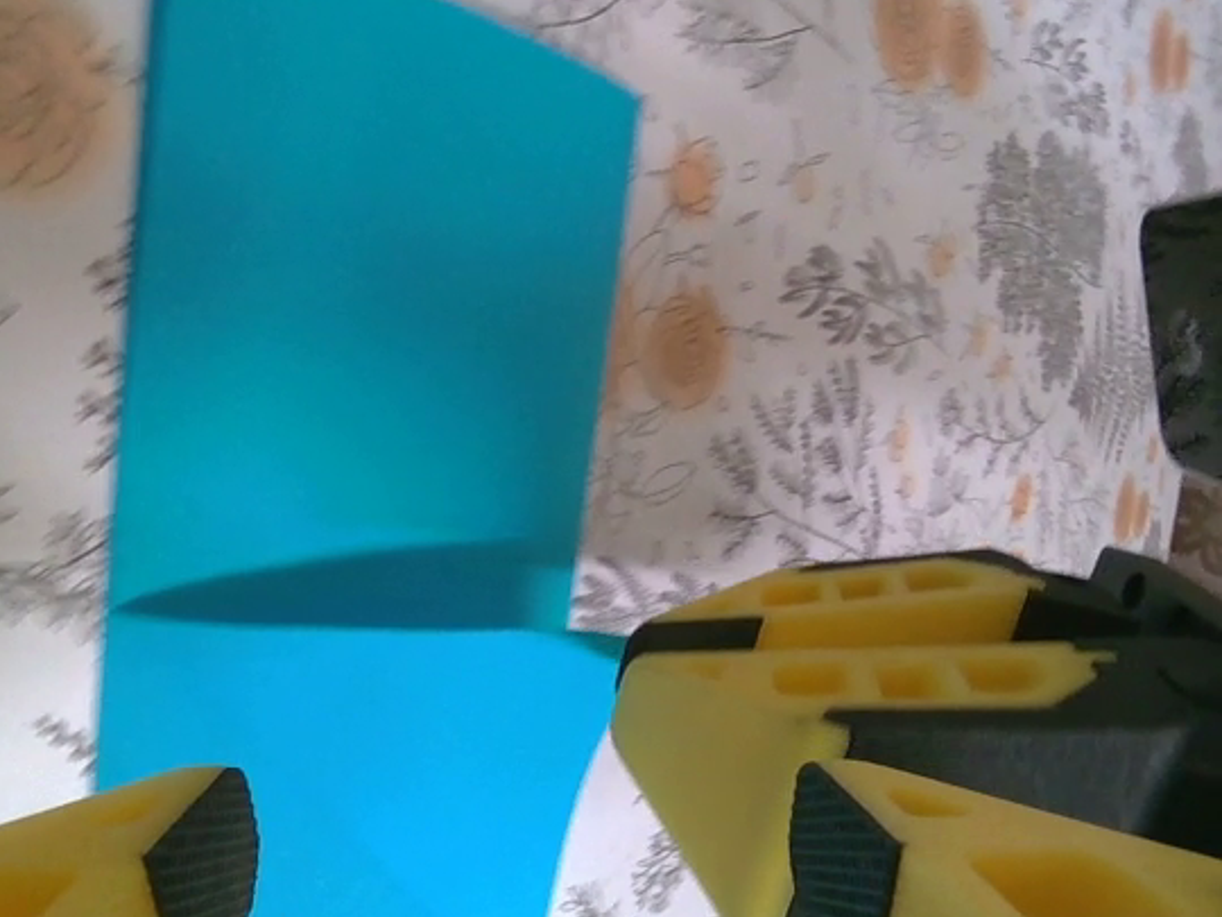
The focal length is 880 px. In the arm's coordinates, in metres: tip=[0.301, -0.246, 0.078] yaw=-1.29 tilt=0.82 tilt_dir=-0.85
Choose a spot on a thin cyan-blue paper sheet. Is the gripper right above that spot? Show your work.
Thin cyan-blue paper sheet: pixel (379, 223)
Spot straight below the gripper: (241, 661)
Offset right in the image ≈ 0.028 m
Offset up in the image ≈ 0.070 m
Image right, in the arm's axes = (cos(yaw), sin(yaw)) = (cos(-1.29), sin(-1.29)) = (0.277, -0.961)
Image up, in the arm's axes = (-sin(yaw), cos(yaw)) = (0.961, 0.277)
Move = offset right × image right + offset up × image up = 0.028 × (0.277, -0.961) + 0.070 × (0.961, 0.277) = (0.075, -0.008) m
Goal = tip + move = (0.301, -0.246) + (0.075, -0.008) = (0.376, -0.254) m
Length of the move = √(0.075² + (-0.008)²) = 0.075 m
Lined up (within 0.02 m)? 0.075 ≥ 0.02, so no
